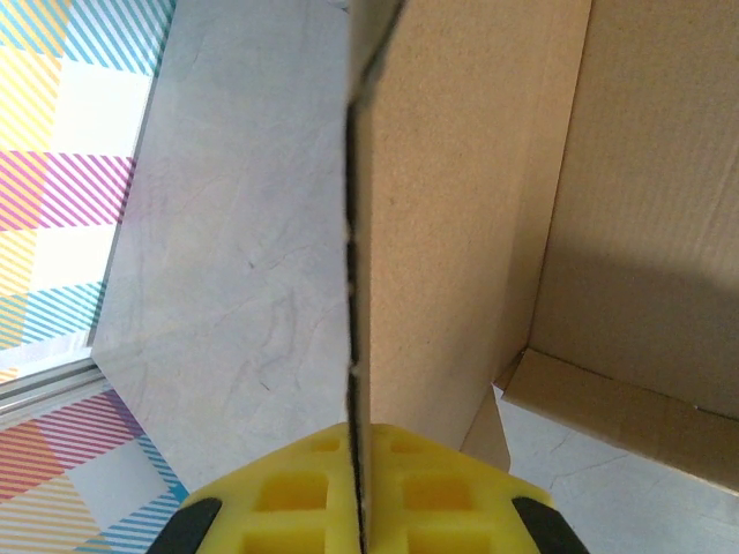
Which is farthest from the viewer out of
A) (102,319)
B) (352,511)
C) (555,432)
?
(102,319)

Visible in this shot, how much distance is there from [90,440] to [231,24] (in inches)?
20.94

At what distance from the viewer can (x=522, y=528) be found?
0.186 ft

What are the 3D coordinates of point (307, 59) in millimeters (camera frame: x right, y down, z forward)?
(-40, -159, 327)

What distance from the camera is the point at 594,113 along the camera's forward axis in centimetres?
20.7

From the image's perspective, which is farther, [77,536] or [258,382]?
[77,536]

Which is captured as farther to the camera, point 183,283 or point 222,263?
point 183,283

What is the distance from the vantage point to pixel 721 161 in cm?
18.8

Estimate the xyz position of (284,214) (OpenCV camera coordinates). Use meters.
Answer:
(-0.063, -0.052, 0.367)

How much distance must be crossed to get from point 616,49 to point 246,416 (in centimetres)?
40.9

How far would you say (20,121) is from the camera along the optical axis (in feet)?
1.236

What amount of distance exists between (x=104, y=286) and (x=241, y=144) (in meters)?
0.311

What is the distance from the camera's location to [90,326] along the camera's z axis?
594mm

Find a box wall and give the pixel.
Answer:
(452, 209)

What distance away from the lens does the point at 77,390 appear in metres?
0.615

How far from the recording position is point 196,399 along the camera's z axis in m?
0.485

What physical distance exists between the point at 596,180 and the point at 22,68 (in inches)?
16.55

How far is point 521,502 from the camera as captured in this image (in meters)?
0.062
